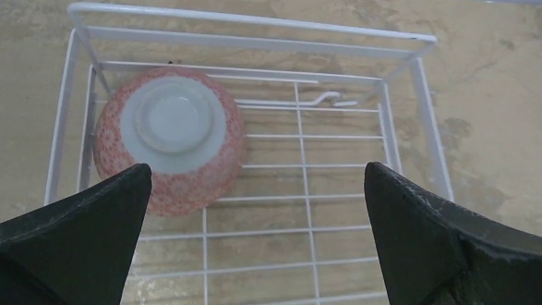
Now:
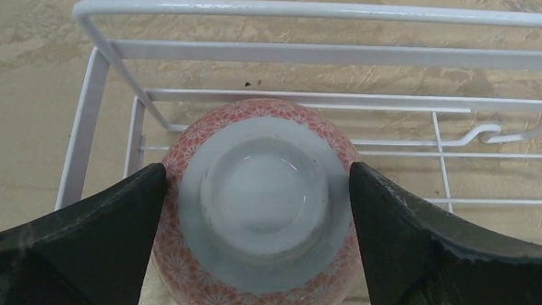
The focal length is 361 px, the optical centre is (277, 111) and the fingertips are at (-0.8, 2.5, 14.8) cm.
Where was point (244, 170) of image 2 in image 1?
[160, 106]
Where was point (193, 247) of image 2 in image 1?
[130, 150]
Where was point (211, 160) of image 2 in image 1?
[140, 101]
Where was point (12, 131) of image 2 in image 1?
out of view
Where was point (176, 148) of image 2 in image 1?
[116, 96]
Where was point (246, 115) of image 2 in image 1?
[162, 75]
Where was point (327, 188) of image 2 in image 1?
[210, 113]
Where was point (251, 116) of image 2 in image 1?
[165, 76]
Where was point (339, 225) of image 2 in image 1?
[218, 135]
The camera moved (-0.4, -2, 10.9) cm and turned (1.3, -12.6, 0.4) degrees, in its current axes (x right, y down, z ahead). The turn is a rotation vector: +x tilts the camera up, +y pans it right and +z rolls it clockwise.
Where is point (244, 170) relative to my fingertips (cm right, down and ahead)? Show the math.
In image 1: (160, 106)
Lens distortion: small
Without the rotation = (160, 106) rotated by (-1.3, 12.6, -0.4) degrees = (243, 115)
Disparity in y = 115 - 170 = -55 px
Pixels from centre = 115 - 111 = 4 px
Depth = (focal length * move down - pixels from centre * move ahead) / disparity = (361 * (-2) - 4 * 10.9) / (-55) = (-722 - 43.6) / (-55) = -765.6 / (-55) = 13.9 cm
Right of the camera = (x - centre x) * depth / focal length = (244 - 277) * 13.9 / 361 = -1.3 cm
Down from the camera = (y - centre y) * depth / focal length = (170 - 111) * 13.9 / 361 = 2.3 cm
From the fingertips = (right, down, depth) - fingertips = (-1.3, 2.3, 13.9) - (-0.8, 2.5, 14.8) = (-0.5, -0.2, -0.9) cm
Between the fingers? yes
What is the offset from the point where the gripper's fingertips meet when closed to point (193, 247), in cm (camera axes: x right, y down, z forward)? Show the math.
In image 1: (130, 150)
Lens distortion: small
Without the rotation = (130, 150) rotated by (-1.3, 12.6, -0.4) degrees = (216, 156)
Disparity in y = 156 - 247 = -91 px
Pixels from centre = 156 - 111 = 45 px
Depth = (focal length * move down - pixels from centre * move ahead) / disparity = (361 * (-2) - 45 * 10.9) / (-91) = (-722 - 490.5) / (-91) = -1212.5 / (-91) = 13.3 cm
Right of the camera = (x - centre x) * depth / focal length = (193 - 277) * 13.3 / 361 = -3.1 cm
Down from the camera = (y - centre y) * depth / focal length = (247 - 111) * 13.3 / 361 = 5.0 cm
From the fingertips = (right, down, depth) - fingertips = (-3.1, 5.0, 13.3) - (-0.8, 2.5, 14.8) = (-2.3, 2.5, -1.5) cm
Between the fingers? maybe
